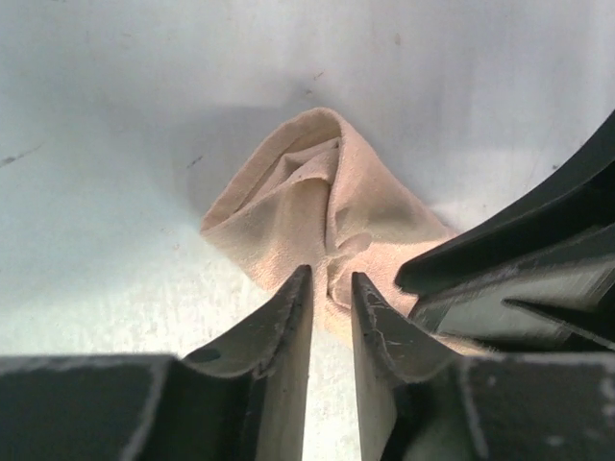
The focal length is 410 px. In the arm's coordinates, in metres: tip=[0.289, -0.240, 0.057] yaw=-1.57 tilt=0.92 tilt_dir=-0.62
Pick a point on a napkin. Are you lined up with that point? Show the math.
Napkin: pixel (318, 202)
Going straight down, the gripper lands at: (294, 268)
Offset right in the picture ≈ 0.009 m
Offset up in the picture ≈ 0.026 m
Picture right, in the arm's axes = (cos(yaw), sin(yaw)) = (cos(-1.57), sin(-1.57)) = (0.001, -1.000)
Picture up, in the arm's axes = (-sin(yaw), cos(yaw)) = (1.000, 0.001)
Move = offset right · picture right + offset up · picture up = 0.009 · (0.001, -1.000) + 0.026 · (1.000, 0.001) = (0.026, -0.009) m
New position = tip + move = (0.289, -0.240) + (0.026, -0.009) = (0.315, -0.249) m
Length of the move = √(0.026² + (-0.009)²) = 0.028 m
Lined up (within 0.02 m)? 0.028 ≥ 0.02, so no
